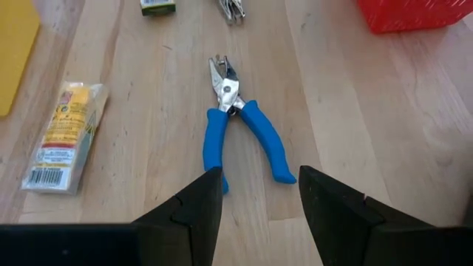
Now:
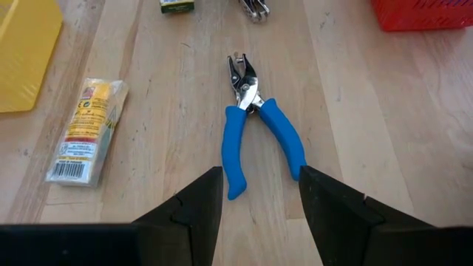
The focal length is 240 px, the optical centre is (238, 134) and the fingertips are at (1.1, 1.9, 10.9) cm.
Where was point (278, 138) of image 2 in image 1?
[260, 139]
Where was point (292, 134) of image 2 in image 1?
[273, 135]
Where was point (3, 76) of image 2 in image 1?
out of view
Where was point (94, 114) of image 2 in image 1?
[73, 118]
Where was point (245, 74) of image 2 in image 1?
[227, 76]
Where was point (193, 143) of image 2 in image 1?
[175, 147]
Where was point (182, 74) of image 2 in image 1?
[164, 77]
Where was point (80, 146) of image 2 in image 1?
[58, 152]
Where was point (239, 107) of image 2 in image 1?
[220, 109]
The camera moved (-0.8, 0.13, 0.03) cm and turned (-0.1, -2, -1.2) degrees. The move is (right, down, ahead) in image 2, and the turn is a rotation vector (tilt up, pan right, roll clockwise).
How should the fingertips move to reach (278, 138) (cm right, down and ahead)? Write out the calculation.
In image 1: (260, 139)
Lens distortion: small
With the camera's turn undone = (260, 139) rotated by (0.1, 2, 1.2) degrees = (268, 139)
Disparity in x = 268 − 278 = -10 px
Pixels from centre = 268 − 238 = 30 px
Depth = (focal length × move right − pixels from centre × move ahead) ÷ disparity = (240 × (-0.8) − 30 × 0.03) ÷ (-10) = (-192 − 0.9) ÷ (-10) = -192.9 ÷ (-10) = 19.3 cm
Right of the camera = (x − centre x) × depth ÷ focal length = (278 − 238) × 19.3 ÷ 240 = 3.2 cm
Down from the camera = (y − centre y) × depth ÷ focal length = (138 − 134) × 19.3 ÷ 240 = 0.3 cm
From the fingertips = (right, down, depth) − fingertips = (3.2, 0.3, 19.3) − (1.1, 1.9, 10.9) = (2.1, -1.6, 8.4) cm
Between the fingers? no
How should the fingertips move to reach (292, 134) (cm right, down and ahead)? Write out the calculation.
In image 1: (273, 135)
Lens distortion: small
With the camera's turn undone = (273, 135) rotated by (0.1, 2, 1.2) degrees = (282, 135)
Disparity in x = 282 − 292 = -10 px
Pixels from centre = 282 − 238 = 44 px
Depth = (focal length × move right − pixels from centre × move ahead) ÷ disparity = (240 × (-0.8) − 44 × 0.03) ÷ (-10) = (-192 − 1.32) ÷ (-10) = -193.32 ÷ (-10) = 19.3 cm
Right of the camera = (x − centre x) × depth ÷ focal length = (292 − 238) × 19.3 ÷ 240 = 4.3 cm
Down from the camera = (y − centre y) × depth ÷ focal length = (134 − 134) × 19.3 ÷ 240 = 0.0 cm
From the fingertips = (right, down, depth) − fingertips = (4.3, 0.0, 19.3) − (1.1, 1.9, 10.9) = (3.2, -1.9, 8.4) cm
Between the fingers? no
